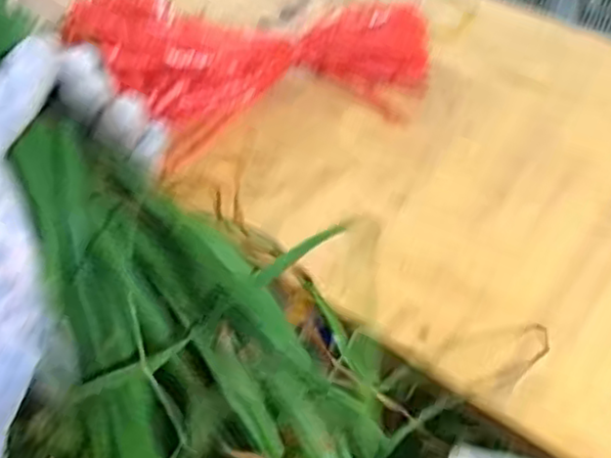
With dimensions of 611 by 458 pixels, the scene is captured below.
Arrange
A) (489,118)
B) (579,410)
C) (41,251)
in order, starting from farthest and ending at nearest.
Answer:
(489,118) → (579,410) → (41,251)

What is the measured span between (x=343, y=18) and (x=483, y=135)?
17.8 centimetres

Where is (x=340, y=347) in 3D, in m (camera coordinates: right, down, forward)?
(0.018, 0.061, 0.353)

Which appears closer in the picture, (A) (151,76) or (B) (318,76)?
(A) (151,76)

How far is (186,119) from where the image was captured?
606 millimetres

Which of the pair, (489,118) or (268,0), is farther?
(268,0)

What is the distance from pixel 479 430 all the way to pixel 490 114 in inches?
11.87

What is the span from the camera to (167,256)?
0.29 m

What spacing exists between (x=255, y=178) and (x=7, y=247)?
31.8 cm

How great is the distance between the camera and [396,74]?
2.171 ft

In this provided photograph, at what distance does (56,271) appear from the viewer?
0.916 ft

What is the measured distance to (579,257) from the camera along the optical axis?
51.1 cm

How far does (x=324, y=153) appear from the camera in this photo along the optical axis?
60.4cm

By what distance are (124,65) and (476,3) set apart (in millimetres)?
416

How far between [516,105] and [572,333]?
0.25m

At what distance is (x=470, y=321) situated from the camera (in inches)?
18.93

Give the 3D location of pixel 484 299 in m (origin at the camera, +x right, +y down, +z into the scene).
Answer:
(0.128, 0.051, 0.492)

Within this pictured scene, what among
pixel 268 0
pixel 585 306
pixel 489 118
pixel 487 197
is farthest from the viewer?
pixel 268 0

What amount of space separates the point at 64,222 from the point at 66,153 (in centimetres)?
2.9

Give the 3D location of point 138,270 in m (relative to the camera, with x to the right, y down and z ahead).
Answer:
(-0.069, 0.017, 0.286)

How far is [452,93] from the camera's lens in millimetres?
651

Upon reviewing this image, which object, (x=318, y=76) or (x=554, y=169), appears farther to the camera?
(x=318, y=76)

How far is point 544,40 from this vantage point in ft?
2.37
